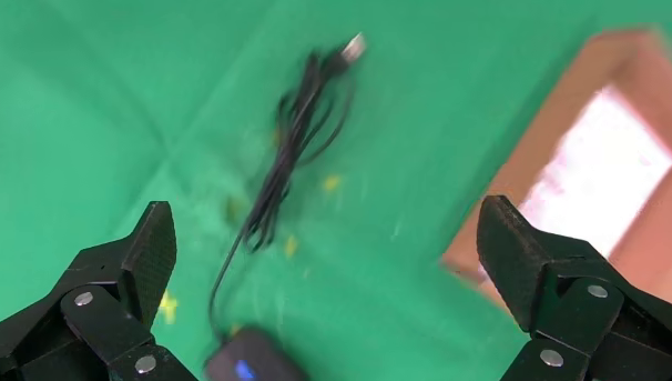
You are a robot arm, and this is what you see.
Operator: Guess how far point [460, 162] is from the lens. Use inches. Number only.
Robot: 16
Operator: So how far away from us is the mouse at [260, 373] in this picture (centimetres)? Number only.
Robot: 37
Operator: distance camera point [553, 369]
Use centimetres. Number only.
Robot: 8
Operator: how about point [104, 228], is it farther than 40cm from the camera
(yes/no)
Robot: No
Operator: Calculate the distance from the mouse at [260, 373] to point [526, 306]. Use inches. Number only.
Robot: 11
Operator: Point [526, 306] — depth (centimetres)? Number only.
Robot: 12
